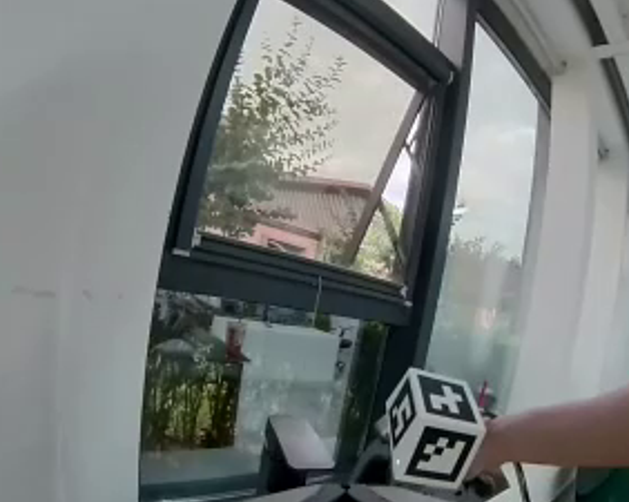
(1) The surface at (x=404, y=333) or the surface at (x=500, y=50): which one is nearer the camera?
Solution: The surface at (x=404, y=333) sits closer.
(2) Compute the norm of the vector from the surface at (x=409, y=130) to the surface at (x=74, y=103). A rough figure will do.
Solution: My estimate is 99 cm.
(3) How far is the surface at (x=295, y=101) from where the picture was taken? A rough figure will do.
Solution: About 89 cm from the camera.
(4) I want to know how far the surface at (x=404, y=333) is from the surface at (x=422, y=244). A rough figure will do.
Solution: They're about 29 cm apart.
